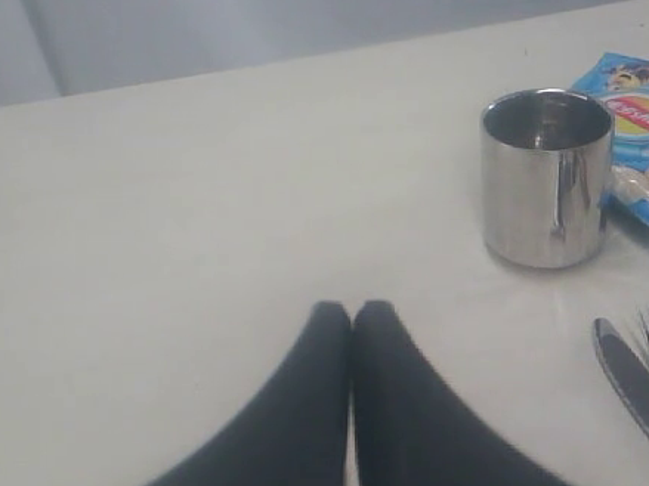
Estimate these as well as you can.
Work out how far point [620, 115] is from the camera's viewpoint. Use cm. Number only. 41.4
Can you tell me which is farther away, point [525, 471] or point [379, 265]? point [379, 265]
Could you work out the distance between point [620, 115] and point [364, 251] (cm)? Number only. 16.9
